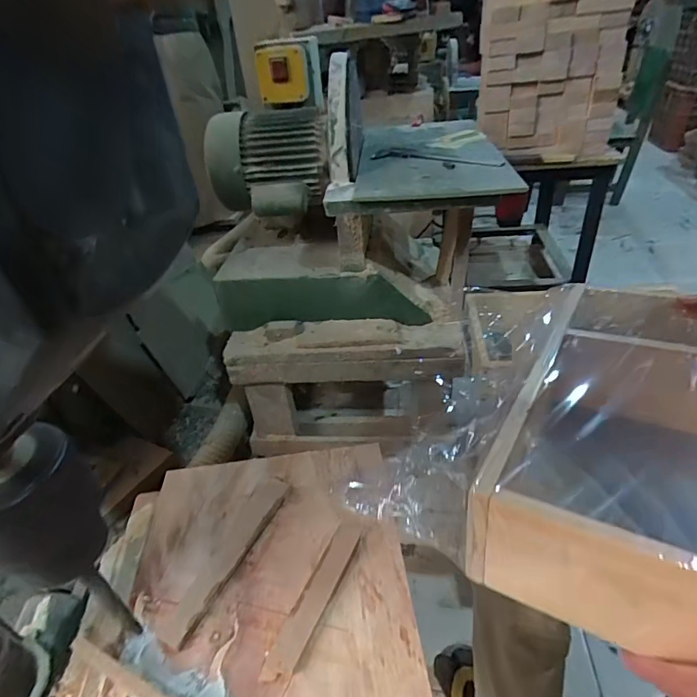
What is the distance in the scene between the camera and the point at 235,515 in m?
0.46

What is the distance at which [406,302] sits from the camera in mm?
827

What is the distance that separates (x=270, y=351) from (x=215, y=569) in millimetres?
466

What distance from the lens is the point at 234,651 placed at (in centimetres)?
35.6

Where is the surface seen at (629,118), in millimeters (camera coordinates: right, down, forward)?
(1153, -943, 1835)

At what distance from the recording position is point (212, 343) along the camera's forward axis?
128.8 centimetres

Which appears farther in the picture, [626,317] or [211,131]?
[211,131]

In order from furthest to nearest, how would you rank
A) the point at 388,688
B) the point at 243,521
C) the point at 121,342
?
the point at 121,342
the point at 243,521
the point at 388,688

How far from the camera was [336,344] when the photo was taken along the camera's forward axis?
81.8 centimetres

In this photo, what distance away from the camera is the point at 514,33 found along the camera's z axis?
95.7cm

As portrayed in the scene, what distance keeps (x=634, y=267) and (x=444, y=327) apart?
1201mm

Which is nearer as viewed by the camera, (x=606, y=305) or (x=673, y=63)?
(x=606, y=305)

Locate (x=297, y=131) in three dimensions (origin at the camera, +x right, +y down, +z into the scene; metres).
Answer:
(-0.091, -0.383, 0.791)

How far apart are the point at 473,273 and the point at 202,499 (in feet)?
4.93

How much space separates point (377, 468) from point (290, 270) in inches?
18.36

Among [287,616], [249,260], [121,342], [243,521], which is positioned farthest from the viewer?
[121,342]

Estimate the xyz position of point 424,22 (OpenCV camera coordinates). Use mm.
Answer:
(201, -860, 1181)

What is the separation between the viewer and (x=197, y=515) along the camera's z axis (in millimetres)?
464

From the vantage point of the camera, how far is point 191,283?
1.25m

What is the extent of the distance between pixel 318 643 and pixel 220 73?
2546 millimetres

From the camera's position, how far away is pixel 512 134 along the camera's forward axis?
112.2cm

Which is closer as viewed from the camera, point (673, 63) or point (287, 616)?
point (287, 616)

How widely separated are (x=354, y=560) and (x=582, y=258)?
1.16 m
